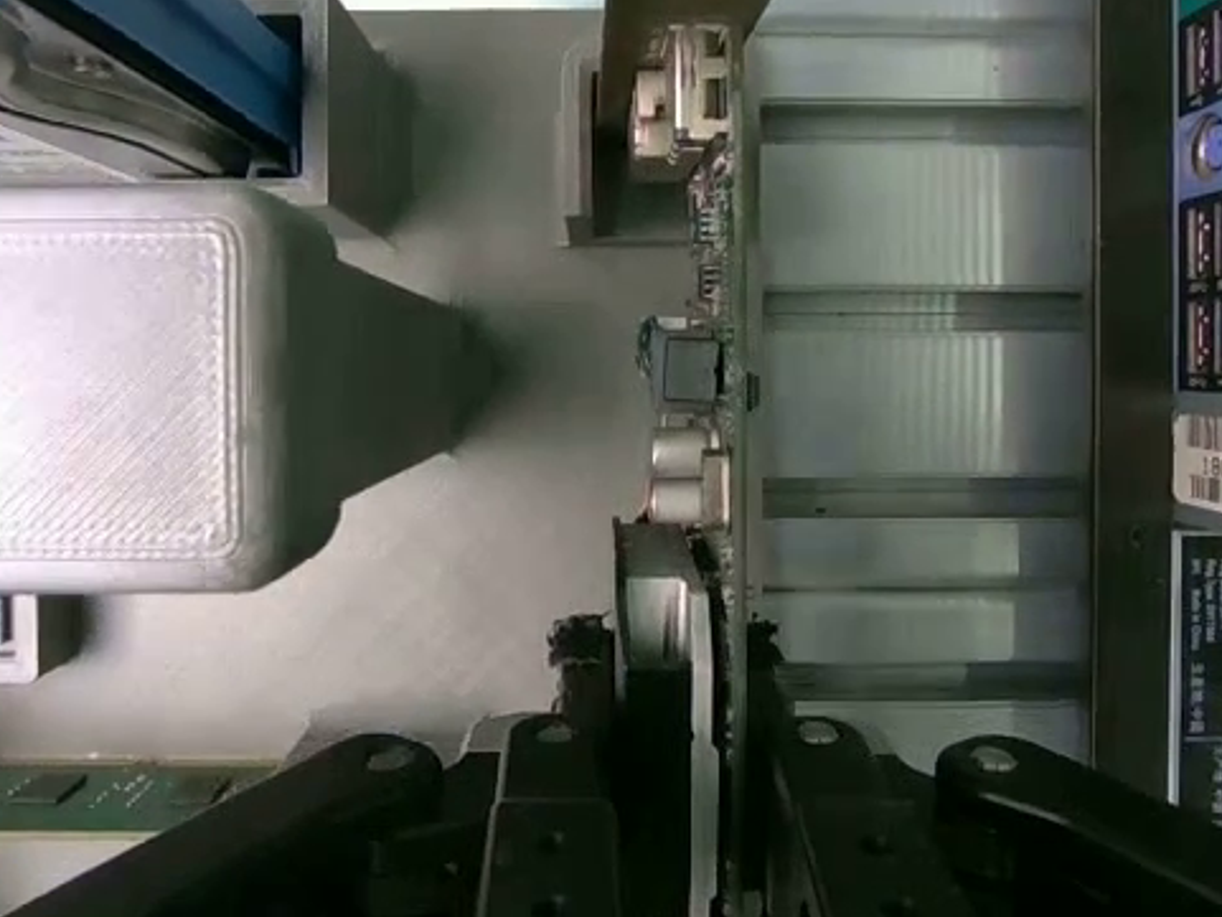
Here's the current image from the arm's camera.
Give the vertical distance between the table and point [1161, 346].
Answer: Its height is 18 millimetres.
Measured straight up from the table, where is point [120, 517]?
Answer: Its height is 142 millimetres.
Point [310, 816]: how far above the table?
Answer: Its height is 118 millimetres.
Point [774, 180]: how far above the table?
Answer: Its height is 0 millimetres.
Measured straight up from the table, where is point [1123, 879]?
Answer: It's 125 millimetres up.
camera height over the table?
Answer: It's 210 millimetres up.
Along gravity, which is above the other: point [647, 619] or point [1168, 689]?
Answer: Point [647, 619] is higher.
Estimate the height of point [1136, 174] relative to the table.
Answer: It's 18 millimetres up.
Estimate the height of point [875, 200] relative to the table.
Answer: Its height is 0 millimetres.
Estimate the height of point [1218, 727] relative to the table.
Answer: Its height is 20 millimetres.
